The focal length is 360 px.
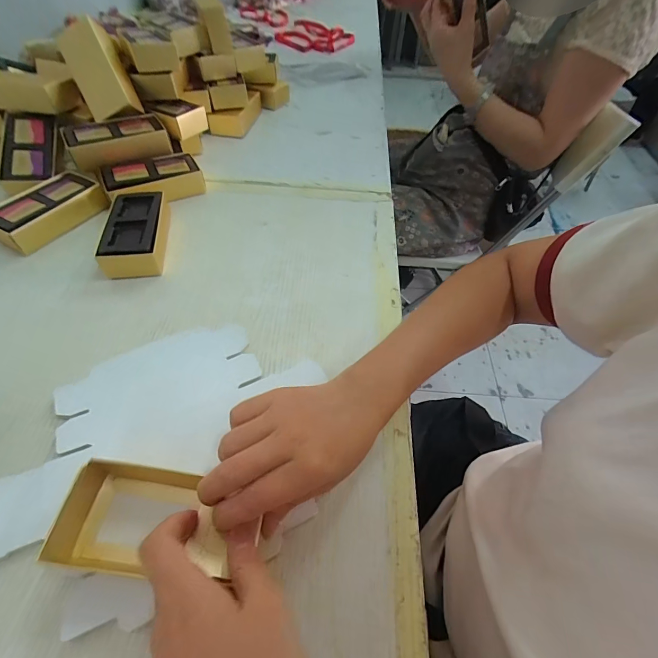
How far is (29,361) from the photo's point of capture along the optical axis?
312 millimetres

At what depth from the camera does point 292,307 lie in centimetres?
36.8

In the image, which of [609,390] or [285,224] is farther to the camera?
[285,224]

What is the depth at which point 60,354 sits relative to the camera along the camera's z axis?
0.317 meters

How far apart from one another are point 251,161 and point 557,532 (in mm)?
595

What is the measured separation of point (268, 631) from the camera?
15.8cm

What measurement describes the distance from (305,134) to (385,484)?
1.846 ft

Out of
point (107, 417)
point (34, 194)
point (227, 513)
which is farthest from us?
point (34, 194)

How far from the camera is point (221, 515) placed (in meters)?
0.203

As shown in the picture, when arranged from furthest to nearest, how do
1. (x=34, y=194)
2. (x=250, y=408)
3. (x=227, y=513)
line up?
(x=34, y=194) > (x=250, y=408) > (x=227, y=513)

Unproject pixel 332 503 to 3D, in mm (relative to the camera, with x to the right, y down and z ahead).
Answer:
(3, 123, 254)

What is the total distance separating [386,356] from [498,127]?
2.085 ft

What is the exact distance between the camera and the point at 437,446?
0.441 m

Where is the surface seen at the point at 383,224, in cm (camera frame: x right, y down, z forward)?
(6.9, -13.1, 45.5)

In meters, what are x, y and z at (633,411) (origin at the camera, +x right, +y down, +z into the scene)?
(0.163, 0.044, 0.193)

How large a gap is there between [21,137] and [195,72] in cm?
26.8

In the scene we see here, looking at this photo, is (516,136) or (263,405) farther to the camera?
(516,136)

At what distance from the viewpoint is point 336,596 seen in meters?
0.226

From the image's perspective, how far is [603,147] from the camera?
66.0 centimetres

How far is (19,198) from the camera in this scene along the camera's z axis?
41.1cm

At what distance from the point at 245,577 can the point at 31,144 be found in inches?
21.89

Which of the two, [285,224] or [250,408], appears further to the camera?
[285,224]

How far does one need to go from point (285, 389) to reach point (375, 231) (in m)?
0.269
